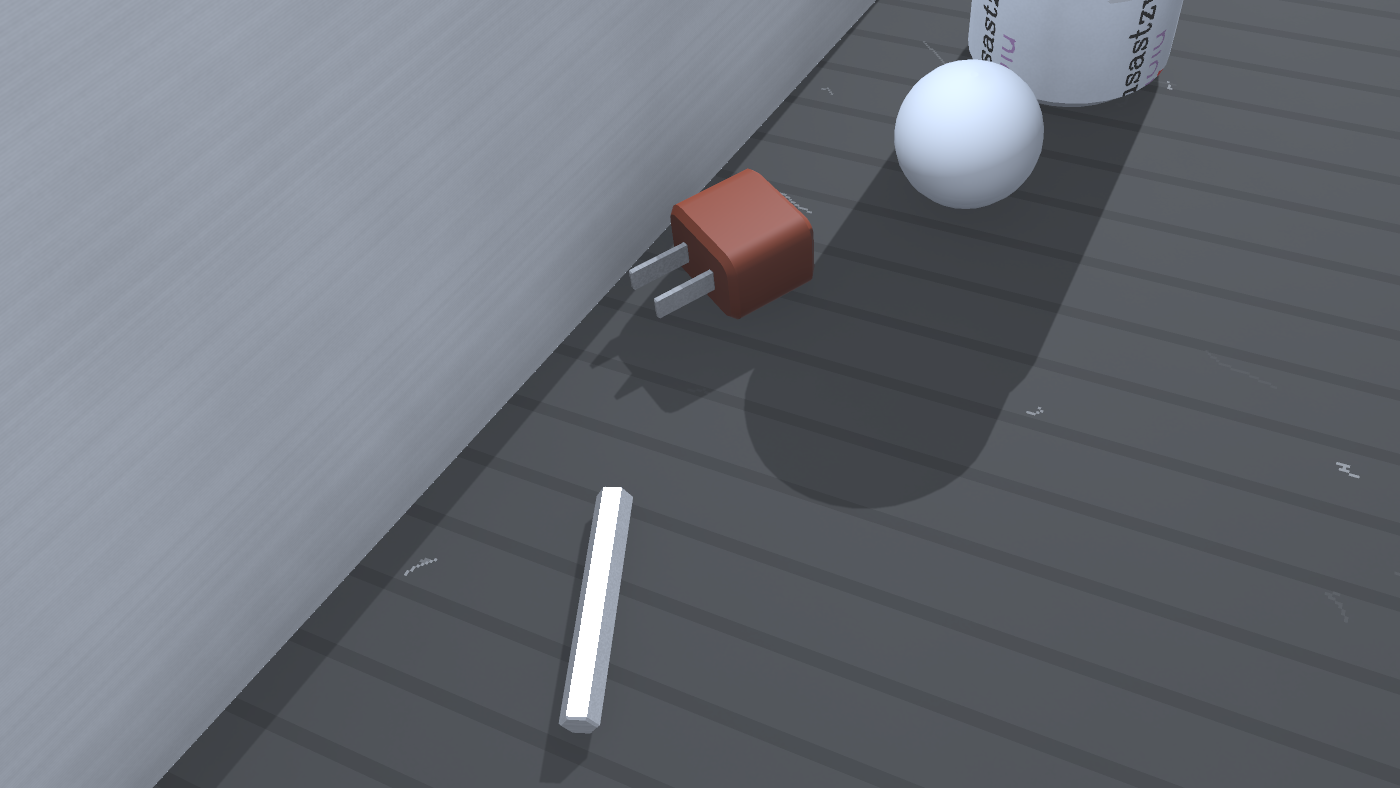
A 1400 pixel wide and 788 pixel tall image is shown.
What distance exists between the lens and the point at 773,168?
36.1 centimetres

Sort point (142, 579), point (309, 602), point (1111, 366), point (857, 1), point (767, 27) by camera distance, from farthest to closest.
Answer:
point (857, 1), point (767, 27), point (1111, 366), point (309, 602), point (142, 579)

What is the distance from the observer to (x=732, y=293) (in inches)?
12.34

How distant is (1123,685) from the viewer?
25.2 centimetres

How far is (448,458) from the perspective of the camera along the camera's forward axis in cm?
30.2

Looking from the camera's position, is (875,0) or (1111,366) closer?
(1111,366)

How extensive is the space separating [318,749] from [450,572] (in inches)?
1.88

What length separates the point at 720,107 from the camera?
0.348m

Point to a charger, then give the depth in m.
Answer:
(733,248), 0.309 m

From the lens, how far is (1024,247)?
0.332m

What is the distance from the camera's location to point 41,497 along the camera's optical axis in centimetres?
20.4

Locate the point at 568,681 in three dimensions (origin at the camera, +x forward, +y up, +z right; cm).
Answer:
(25.7, -6.1, -2.8)

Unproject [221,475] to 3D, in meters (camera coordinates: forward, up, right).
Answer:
(0.238, -0.016, -0.093)

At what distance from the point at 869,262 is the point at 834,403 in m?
0.050

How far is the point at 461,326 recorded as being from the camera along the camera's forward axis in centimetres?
28.5

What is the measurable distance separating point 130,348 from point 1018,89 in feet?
0.731

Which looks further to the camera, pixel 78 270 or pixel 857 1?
pixel 857 1

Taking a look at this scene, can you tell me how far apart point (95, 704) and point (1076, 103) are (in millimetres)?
296
